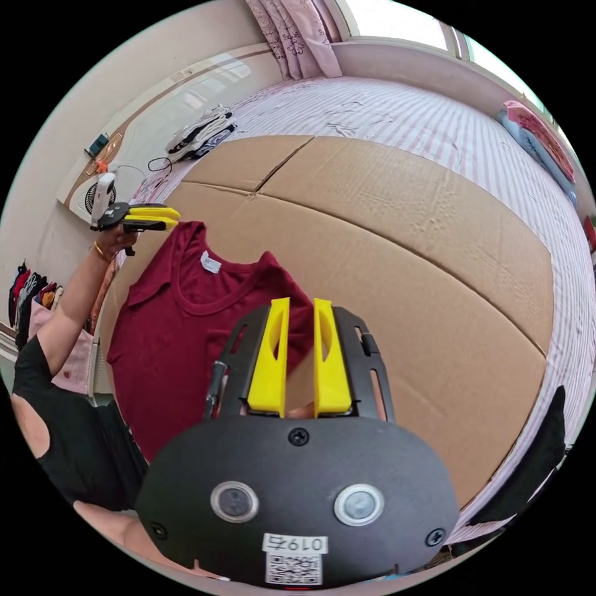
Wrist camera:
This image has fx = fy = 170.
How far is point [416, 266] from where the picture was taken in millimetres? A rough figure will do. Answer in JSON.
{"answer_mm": 277}

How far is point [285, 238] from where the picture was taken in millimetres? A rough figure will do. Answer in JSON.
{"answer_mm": 372}

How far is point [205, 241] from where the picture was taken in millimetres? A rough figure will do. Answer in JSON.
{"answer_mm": 448}

